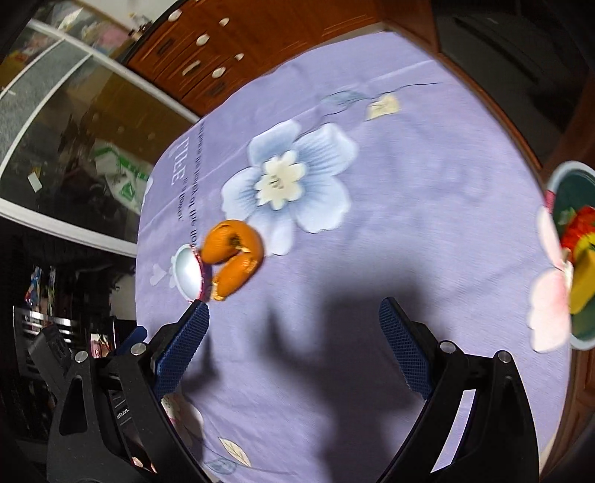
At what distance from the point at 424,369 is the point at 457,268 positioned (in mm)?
108

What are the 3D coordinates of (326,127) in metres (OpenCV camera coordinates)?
(0.034, -0.120, 0.222)

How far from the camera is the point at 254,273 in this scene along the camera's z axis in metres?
0.225

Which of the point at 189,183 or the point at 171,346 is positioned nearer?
the point at 171,346

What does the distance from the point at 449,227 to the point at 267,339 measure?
0.185 metres

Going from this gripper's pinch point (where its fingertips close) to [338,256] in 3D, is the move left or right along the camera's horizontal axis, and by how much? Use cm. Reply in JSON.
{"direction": "right", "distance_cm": 3.6}

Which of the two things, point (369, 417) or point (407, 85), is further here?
point (407, 85)

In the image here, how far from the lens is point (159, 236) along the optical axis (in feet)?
1.133

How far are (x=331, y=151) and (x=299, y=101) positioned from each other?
106 millimetres

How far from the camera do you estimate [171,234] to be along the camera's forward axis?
1.059 ft

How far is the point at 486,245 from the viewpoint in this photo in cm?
12.7

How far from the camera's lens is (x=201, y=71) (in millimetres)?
923

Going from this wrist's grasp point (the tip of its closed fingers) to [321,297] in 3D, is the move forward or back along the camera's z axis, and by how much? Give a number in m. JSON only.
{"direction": "forward", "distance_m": 0.056}

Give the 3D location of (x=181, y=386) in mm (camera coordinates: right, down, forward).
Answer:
(-159, 208, 243)

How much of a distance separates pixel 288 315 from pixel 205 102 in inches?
54.85

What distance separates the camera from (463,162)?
0.147 m

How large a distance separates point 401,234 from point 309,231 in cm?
8.2

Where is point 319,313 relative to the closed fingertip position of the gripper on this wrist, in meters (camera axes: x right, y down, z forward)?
(0.020, 0.025, 0.053)

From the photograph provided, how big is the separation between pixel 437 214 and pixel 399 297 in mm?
71

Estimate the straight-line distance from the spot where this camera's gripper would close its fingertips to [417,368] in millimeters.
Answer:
78

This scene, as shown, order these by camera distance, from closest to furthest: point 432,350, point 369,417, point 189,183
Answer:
1. point 432,350
2. point 369,417
3. point 189,183

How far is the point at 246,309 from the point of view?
0.720 ft

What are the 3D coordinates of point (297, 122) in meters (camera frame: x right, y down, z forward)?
(0.004, -0.139, 0.246)

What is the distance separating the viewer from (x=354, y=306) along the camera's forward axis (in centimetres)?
17.0

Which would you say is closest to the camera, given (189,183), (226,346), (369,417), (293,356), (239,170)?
(369,417)

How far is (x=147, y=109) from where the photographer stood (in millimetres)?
990

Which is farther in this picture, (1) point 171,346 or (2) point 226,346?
(2) point 226,346
